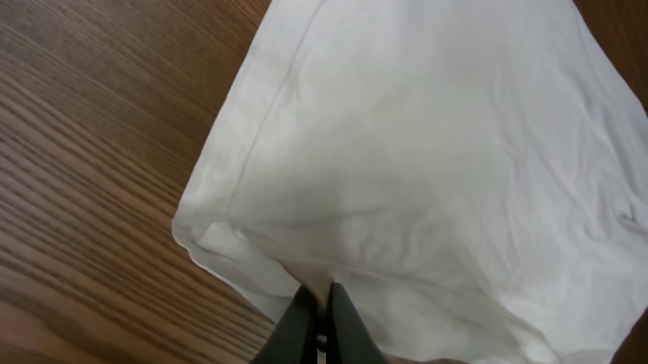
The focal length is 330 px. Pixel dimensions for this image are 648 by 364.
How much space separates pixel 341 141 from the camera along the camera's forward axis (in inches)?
10.57

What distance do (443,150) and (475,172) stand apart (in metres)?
0.05

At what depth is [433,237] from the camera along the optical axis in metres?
0.33

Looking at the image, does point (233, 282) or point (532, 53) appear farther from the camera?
point (532, 53)

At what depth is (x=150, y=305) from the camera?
24.4 centimetres

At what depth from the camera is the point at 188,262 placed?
247mm

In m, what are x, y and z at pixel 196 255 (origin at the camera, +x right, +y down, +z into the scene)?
(-0.096, 0.055, 0.247)

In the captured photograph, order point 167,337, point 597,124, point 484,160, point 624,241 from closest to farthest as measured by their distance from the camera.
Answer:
point 167,337, point 484,160, point 597,124, point 624,241

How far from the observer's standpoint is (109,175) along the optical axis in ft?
0.70

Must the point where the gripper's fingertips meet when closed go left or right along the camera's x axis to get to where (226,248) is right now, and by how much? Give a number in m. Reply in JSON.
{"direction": "left", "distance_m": 0.075}

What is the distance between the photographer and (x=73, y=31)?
0.626 feet

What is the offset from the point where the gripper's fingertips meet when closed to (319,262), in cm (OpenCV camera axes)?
(-0.4, 3.6, 19.2)

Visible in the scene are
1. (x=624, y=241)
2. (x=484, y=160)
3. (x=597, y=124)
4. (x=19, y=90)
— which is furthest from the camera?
(x=624, y=241)

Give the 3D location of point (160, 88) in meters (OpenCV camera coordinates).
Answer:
(-0.107, -0.062, 0.214)

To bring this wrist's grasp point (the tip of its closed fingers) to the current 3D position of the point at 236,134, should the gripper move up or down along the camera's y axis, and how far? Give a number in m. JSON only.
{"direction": "up", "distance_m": 0.068}

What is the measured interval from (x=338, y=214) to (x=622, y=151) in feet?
1.27

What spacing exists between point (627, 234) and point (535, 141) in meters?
0.25

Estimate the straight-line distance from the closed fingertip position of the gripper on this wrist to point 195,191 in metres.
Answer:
0.17

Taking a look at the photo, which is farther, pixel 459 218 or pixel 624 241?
pixel 624 241

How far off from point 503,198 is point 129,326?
36.5 centimetres

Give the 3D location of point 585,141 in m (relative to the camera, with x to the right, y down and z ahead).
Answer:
(0.304, -0.048, 0.378)

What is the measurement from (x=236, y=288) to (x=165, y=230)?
7.4cm

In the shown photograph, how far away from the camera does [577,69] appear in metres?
0.35

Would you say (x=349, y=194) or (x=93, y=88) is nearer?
(x=93, y=88)

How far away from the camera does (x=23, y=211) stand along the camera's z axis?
203 millimetres

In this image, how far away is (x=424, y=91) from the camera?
286 millimetres

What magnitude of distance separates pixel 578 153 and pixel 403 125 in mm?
244
